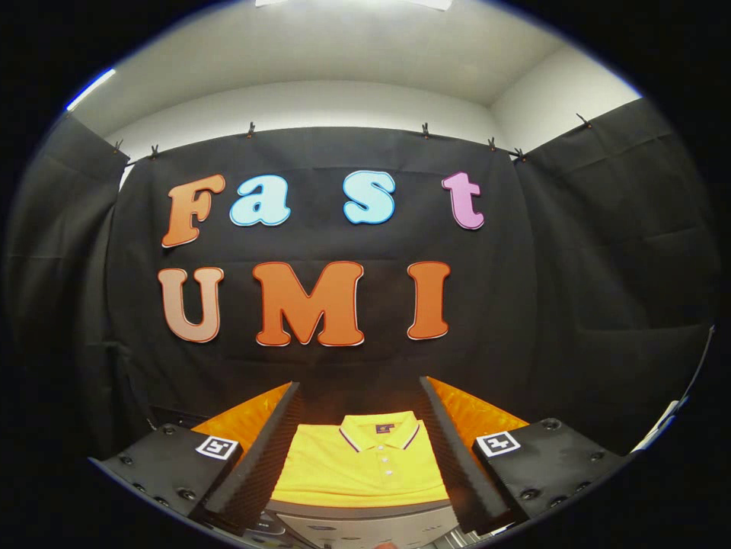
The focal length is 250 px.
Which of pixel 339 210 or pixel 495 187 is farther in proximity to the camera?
pixel 495 187

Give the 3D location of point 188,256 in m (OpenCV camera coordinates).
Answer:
(-0.653, -0.084, 0.754)

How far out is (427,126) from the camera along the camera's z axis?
110.6cm

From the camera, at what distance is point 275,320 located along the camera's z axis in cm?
76.8

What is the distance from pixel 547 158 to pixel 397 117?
2.752 ft

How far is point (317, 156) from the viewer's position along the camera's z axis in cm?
88.5

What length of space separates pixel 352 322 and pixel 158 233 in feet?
2.925

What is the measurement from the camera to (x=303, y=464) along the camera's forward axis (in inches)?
12.64

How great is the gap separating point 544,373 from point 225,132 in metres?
2.089

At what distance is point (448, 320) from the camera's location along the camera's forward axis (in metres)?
0.874

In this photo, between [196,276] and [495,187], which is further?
[495,187]

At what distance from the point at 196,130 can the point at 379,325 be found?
59.19 inches

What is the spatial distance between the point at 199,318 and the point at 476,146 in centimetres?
152.2

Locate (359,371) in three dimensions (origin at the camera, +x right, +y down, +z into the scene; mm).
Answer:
(-19, 382, 798)

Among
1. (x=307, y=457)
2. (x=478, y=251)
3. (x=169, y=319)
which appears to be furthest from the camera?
(x=478, y=251)

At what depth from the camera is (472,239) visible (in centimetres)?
93.8

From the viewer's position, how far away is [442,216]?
92.4 cm

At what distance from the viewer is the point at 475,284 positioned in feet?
2.994

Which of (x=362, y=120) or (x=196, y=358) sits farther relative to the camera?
(x=362, y=120)

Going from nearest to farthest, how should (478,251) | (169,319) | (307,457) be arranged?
(307,457) → (169,319) → (478,251)

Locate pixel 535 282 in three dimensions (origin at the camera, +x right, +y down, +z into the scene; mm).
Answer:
(792, 33, 969)

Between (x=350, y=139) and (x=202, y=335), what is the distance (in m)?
1.051

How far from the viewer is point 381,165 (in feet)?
3.021
